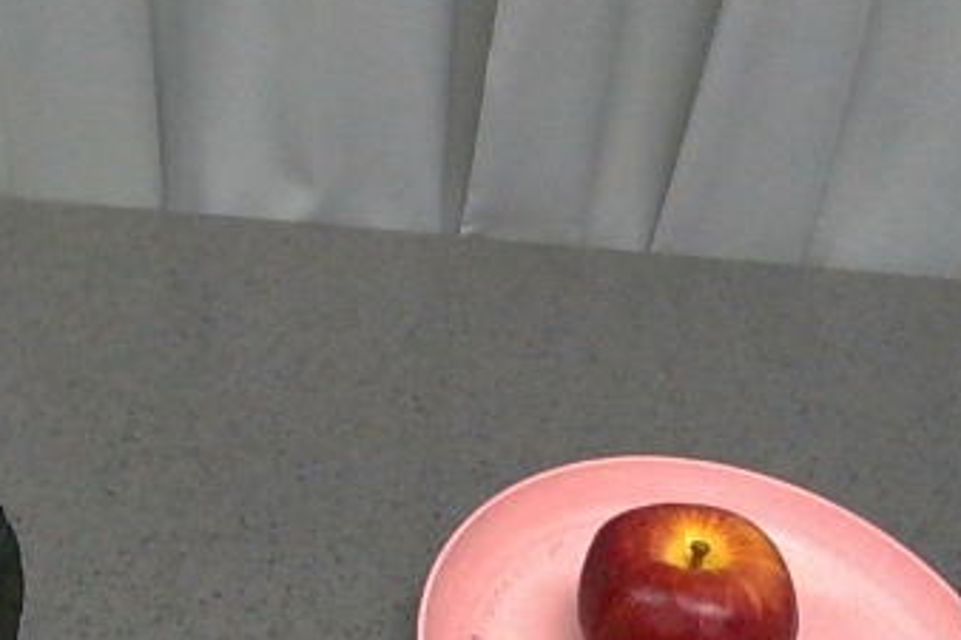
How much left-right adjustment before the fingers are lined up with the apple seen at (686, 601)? 95 mm right.
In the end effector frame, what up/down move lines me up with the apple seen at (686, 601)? 203 mm down.
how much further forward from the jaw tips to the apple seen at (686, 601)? Approx. 211 mm.
